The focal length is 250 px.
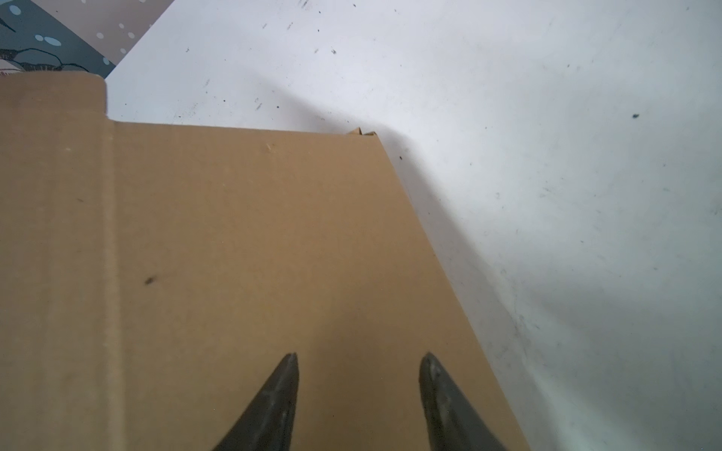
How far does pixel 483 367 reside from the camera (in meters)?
0.159

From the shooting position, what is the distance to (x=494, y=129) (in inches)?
9.33

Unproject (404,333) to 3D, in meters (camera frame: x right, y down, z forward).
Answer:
(0.025, 0.059, 0.143)

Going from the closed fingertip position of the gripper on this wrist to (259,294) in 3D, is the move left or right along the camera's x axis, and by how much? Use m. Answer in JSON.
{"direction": "left", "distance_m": 0.046}

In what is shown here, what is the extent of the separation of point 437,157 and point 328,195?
0.128 meters

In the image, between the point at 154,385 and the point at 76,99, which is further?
the point at 76,99

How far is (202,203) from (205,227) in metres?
0.013

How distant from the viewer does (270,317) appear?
116 millimetres

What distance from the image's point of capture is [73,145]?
0.114 metres

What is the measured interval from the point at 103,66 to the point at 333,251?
577 mm

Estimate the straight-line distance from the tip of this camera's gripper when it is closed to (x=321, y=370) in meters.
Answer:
0.029

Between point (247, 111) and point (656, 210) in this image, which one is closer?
point (656, 210)

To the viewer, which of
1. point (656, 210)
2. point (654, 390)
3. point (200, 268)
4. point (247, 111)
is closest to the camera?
point (200, 268)

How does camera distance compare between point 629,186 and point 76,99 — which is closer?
point 76,99

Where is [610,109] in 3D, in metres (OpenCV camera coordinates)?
(0.216, -0.091, 0.219)

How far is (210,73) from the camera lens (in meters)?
0.345

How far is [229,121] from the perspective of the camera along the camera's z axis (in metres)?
0.313

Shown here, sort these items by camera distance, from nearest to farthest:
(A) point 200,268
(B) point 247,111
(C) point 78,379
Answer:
1. (C) point 78,379
2. (A) point 200,268
3. (B) point 247,111

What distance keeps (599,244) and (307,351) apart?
0.739 ft

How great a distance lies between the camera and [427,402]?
0.085 meters

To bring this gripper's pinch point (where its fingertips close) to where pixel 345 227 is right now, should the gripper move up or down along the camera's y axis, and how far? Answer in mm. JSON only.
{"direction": "up", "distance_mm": 47}

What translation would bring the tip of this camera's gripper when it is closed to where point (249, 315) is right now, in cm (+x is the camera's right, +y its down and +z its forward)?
(-4.8, -1.2, 1.8)

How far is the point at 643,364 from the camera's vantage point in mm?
171

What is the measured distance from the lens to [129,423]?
82mm

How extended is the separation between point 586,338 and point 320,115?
11.75 inches

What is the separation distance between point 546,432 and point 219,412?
208 millimetres

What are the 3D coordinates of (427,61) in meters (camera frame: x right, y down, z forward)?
(0.073, -0.161, 0.273)
